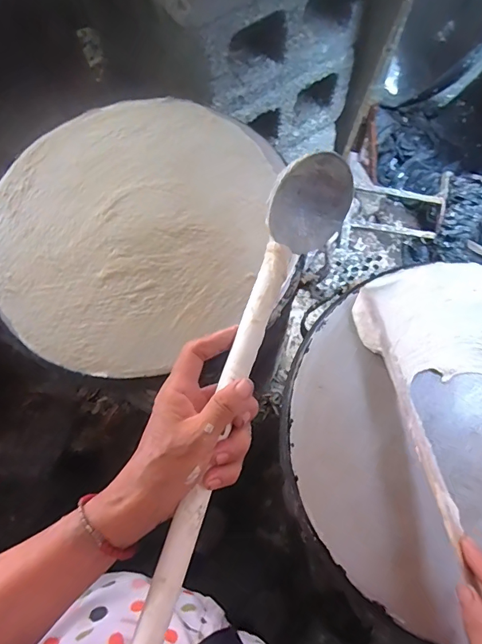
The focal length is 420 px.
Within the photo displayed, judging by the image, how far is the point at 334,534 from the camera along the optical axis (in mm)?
389

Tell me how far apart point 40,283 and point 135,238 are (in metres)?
0.119

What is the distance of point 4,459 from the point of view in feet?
2.302

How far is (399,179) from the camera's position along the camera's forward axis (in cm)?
156.7

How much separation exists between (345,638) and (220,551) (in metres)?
0.359

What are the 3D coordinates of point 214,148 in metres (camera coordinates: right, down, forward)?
(-0.033, -0.220, 0.548)

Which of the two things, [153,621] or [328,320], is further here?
[328,320]

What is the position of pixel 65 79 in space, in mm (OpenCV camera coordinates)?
(-475, -656, 1179)

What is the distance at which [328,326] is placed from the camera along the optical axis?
1.528 feet

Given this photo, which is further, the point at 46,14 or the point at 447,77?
the point at 447,77

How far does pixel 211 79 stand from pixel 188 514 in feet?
2.531

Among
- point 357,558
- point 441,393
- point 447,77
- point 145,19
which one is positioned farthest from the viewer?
point 447,77

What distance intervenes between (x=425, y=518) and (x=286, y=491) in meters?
0.133

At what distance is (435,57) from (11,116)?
1424 mm

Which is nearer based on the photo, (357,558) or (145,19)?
(357,558)

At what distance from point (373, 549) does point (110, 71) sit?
138.6 centimetres

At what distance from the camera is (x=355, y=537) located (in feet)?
1.268

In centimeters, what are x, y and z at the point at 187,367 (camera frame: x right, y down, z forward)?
(-4.0, 3.5, 32.2)

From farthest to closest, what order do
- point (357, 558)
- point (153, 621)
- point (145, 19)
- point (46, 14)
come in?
point (145, 19) > point (46, 14) > point (357, 558) > point (153, 621)

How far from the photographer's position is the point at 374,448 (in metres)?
0.413

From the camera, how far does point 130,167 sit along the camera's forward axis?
1.764 feet

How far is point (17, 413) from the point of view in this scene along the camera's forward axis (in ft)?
2.243

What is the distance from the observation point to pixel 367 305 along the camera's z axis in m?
0.452
